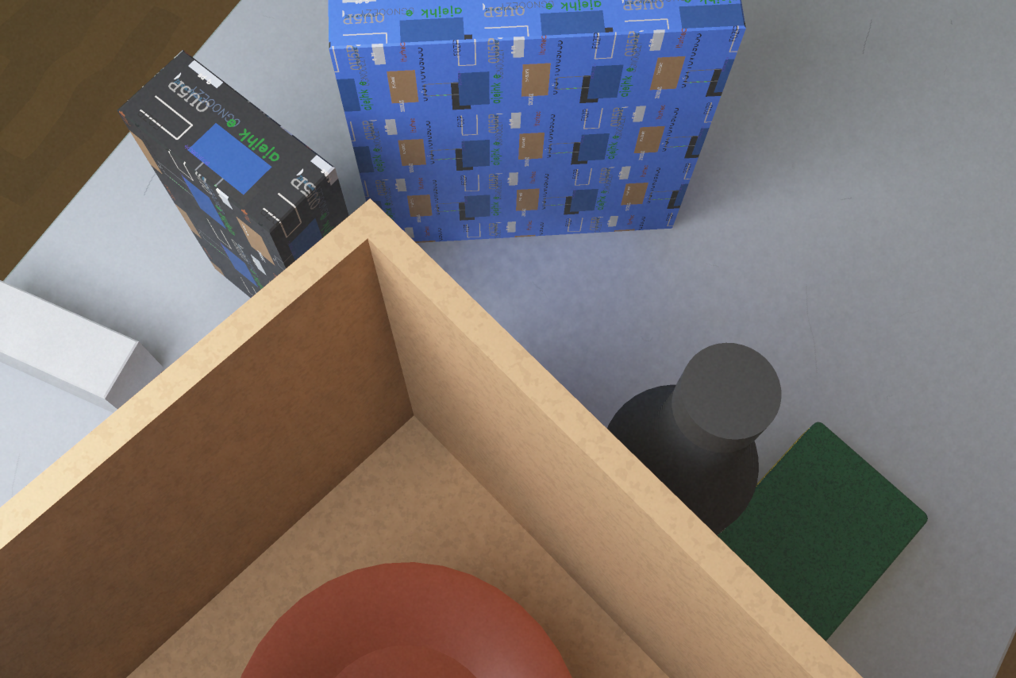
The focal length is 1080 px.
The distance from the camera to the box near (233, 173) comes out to 42 centimetres.
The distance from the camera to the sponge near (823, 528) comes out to 51 centimetres.
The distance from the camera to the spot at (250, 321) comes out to 34 centimetres.
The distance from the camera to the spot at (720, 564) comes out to 31 centimetres.
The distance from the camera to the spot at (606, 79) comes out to 45 centimetres.
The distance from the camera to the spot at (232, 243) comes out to 48 centimetres.
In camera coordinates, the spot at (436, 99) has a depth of 45 centimetres.
